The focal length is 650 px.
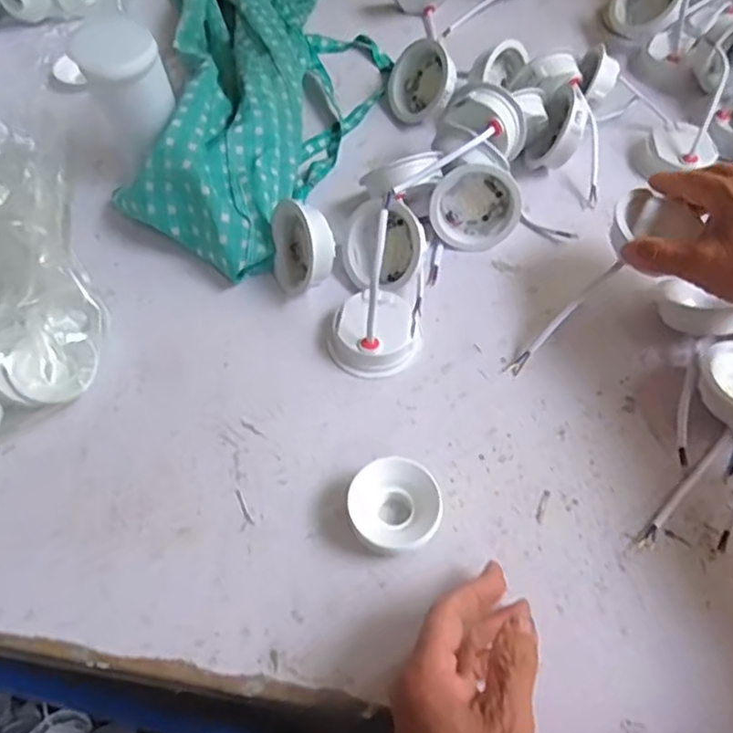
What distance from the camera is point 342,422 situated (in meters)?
0.467

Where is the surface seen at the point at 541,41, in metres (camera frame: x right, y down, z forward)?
(0.195, -0.361, 0.729)

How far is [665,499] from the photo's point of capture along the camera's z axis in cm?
42.9

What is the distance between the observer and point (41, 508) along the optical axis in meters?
0.436

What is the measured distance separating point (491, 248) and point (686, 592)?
0.986 ft

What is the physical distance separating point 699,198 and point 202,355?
36.6cm

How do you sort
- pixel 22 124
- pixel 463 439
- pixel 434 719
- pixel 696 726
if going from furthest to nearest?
pixel 22 124
pixel 463 439
pixel 696 726
pixel 434 719

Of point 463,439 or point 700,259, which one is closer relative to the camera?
point 700,259

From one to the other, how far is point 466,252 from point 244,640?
0.344 metres

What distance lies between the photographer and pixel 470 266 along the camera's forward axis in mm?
545

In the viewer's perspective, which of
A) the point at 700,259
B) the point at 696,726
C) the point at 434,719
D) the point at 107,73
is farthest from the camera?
the point at 107,73

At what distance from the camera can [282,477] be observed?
443 millimetres

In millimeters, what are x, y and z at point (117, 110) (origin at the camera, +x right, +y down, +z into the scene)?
(-199, -204, 530)

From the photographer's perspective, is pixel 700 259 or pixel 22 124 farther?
pixel 22 124

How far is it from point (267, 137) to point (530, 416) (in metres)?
0.327

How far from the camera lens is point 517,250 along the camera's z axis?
1.818 feet

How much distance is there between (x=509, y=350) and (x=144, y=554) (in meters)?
0.296

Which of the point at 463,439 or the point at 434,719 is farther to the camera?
the point at 463,439

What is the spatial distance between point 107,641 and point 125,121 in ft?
1.298

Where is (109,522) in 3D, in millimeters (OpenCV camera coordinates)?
(-169, 103, 430)

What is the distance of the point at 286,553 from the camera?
41.5cm

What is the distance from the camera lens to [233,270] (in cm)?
51.8

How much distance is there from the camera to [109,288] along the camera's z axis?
1.742ft
